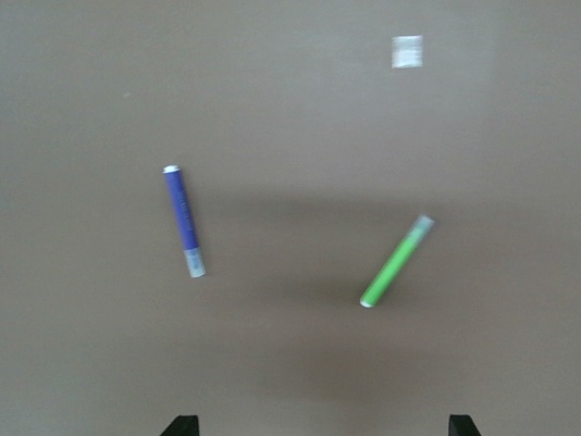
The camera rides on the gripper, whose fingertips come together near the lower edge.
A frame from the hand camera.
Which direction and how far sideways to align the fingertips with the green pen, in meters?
0.073 m to the right
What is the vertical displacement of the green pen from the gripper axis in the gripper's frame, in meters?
0.052 m up
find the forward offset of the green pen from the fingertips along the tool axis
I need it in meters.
0.339 m
